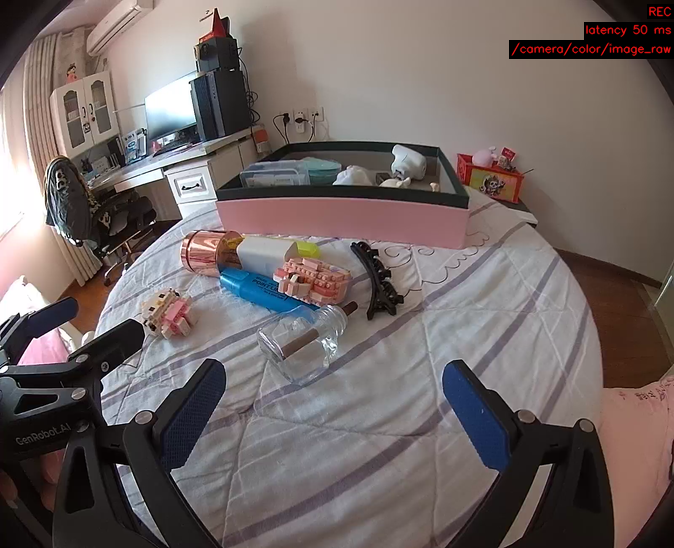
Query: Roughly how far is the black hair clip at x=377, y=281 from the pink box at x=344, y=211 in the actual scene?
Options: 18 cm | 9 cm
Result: 9 cm
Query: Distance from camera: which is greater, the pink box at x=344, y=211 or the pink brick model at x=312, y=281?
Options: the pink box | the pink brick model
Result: the pink box
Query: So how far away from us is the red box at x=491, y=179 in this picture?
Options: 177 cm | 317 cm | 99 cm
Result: 99 cm
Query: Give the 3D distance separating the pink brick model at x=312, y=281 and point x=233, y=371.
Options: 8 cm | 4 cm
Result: 8 cm
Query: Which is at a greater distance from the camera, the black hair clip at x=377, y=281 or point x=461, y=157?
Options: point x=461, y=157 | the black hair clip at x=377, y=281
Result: point x=461, y=157
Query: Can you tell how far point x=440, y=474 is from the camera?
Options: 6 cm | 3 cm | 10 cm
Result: 10 cm
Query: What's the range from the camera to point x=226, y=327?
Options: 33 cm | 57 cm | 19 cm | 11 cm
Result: 19 cm
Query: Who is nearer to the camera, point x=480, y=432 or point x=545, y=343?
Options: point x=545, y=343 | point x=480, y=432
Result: point x=480, y=432
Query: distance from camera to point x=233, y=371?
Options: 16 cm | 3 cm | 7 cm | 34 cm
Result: 16 cm
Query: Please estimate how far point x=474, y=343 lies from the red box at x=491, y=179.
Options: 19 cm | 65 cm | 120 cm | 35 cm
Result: 120 cm
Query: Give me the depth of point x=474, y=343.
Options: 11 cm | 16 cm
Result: 16 cm
